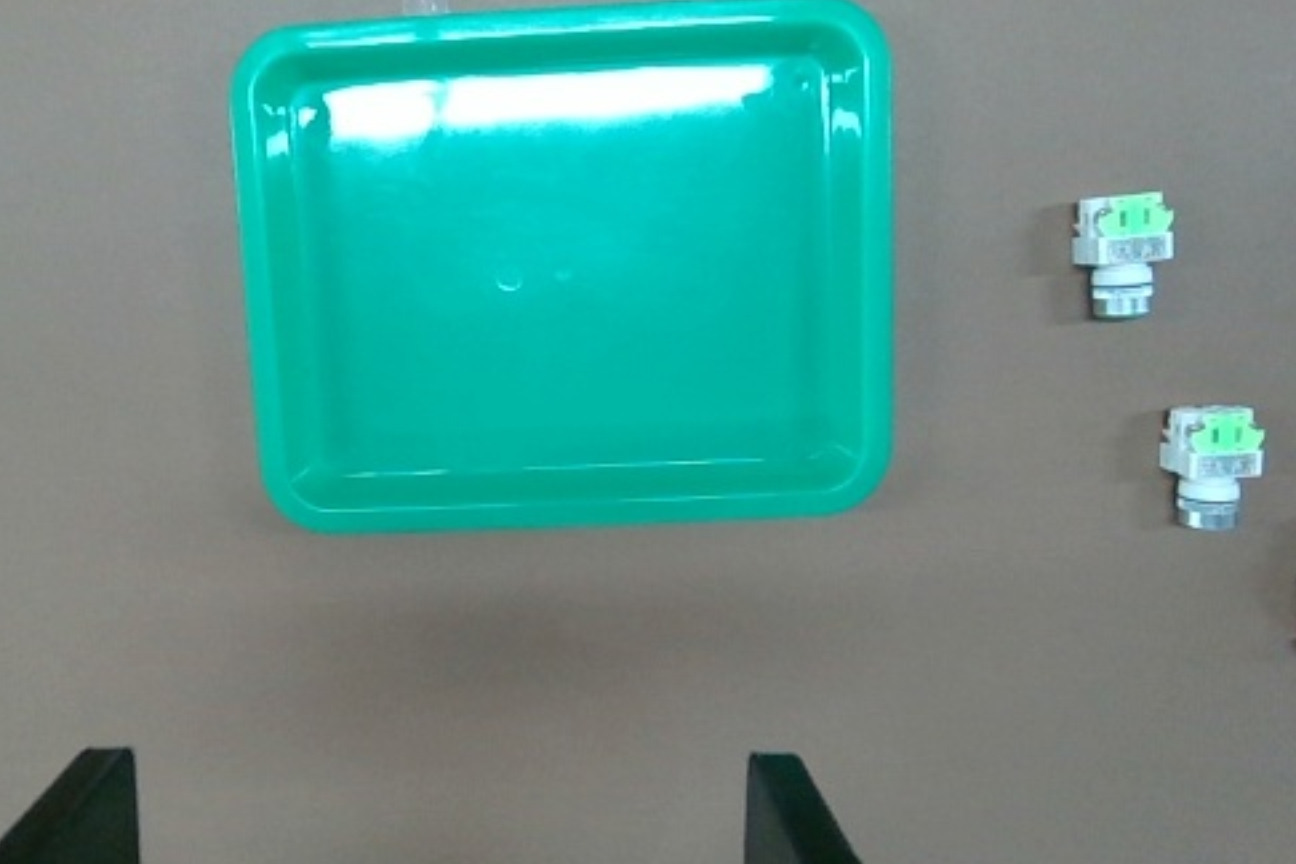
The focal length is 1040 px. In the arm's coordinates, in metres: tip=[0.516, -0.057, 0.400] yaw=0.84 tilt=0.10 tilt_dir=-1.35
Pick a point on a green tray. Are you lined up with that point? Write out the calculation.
Green tray: at (569, 252)
Going straight down, the gripper lands at: (532, 374)
Gap right in the image ≈ 0.020 m
Gap up in the image ≈ 0.066 m
Image right, in the arm's axes = (cos(yaw), sin(yaw)) = (cos(0.84), sin(0.84)) = (0.667, 0.745)
Image up, in the arm's axes = (-sin(yaw), cos(yaw)) = (-0.745, 0.667)
Move = gap right × image right + gap up × image up = 0.020 × (0.667, 0.745) + 0.066 × (-0.745, 0.667) = (-0.036, 0.059) m
Goal = tip + move = (0.516, -0.057) + (-0.036, 0.059) = (0.480, 0.002) m
Distance to move = √((-0.036)² + 0.059²) = 0.069 m
Lined up (within 0.02 m)? 0.069 ≥ 0.02, so no
